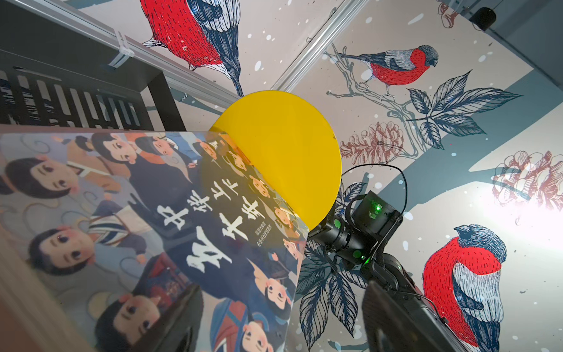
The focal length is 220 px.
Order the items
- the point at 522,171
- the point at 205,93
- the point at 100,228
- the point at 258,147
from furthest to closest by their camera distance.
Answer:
the point at 522,171, the point at 205,93, the point at 258,147, the point at 100,228

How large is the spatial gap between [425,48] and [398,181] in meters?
0.323

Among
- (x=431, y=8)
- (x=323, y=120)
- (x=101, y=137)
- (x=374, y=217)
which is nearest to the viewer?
(x=101, y=137)

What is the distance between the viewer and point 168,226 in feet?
0.446

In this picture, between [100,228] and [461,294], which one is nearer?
[100,228]

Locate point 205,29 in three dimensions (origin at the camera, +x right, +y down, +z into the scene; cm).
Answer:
(-13.9, -25.2, 39.1)

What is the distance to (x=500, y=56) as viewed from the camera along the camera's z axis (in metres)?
0.488

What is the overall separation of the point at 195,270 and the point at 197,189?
6.5 cm

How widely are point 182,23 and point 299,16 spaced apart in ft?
0.990

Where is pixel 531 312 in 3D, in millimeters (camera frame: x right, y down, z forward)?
(589, 299, 522)

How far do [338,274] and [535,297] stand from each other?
0.446 meters

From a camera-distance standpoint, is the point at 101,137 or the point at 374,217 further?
the point at 374,217

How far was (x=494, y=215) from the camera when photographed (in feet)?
1.702

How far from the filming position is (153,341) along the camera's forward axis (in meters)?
0.065

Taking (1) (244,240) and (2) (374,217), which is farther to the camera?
(2) (374,217)

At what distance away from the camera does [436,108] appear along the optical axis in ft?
1.775

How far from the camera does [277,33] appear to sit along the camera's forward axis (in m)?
0.520

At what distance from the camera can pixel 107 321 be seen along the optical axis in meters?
0.087

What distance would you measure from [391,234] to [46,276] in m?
0.406

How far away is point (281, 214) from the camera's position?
0.260m

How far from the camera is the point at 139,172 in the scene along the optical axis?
0.481 ft

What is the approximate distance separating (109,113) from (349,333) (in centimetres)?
78.1

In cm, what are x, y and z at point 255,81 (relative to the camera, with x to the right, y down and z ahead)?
(-7.4, -24.8, 60.1)
